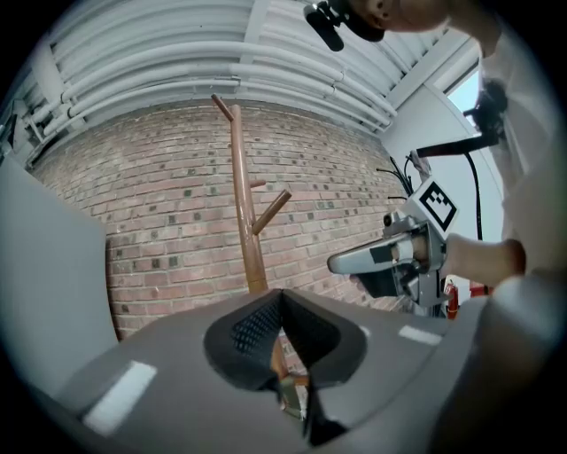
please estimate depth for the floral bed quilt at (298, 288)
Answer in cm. no floral bed quilt in this image
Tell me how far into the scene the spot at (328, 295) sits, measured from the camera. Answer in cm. 58.6
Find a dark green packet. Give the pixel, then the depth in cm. dark green packet not found
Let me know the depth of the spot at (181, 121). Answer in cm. 61.1
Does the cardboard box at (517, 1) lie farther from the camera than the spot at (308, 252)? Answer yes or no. no cardboard box in this image
